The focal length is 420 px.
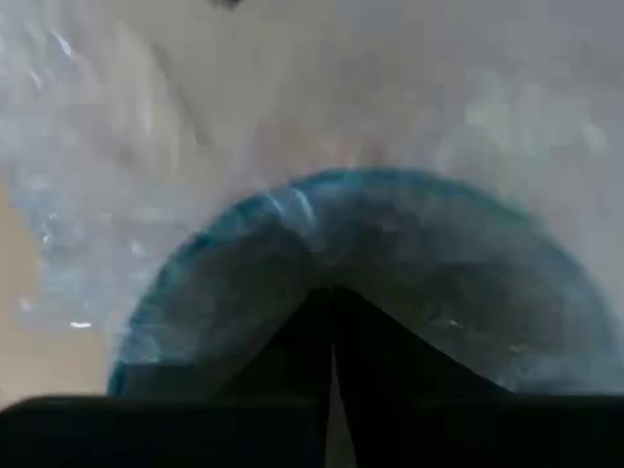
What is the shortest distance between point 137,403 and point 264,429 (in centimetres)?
1.0

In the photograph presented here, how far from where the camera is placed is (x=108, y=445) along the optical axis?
34 millimetres

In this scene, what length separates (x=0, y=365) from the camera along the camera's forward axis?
0.16 meters

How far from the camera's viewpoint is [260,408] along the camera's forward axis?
0.110ft

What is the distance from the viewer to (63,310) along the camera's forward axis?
14.8 cm

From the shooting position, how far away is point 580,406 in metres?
0.04

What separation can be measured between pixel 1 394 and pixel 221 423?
0.17 m

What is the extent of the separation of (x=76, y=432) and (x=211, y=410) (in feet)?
0.04

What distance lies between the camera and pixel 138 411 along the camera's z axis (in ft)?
0.11

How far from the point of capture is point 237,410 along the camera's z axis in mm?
33

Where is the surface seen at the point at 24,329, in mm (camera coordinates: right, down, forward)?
(-107, 36, 153)

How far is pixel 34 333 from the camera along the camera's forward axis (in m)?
0.15

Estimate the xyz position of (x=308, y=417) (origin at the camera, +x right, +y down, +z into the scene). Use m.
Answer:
(0.000, 0.015, 0.034)

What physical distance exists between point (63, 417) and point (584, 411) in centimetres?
4.2

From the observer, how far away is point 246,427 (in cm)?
3.4

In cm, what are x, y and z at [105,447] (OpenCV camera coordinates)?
(-1.7, 1.8, 3.4)
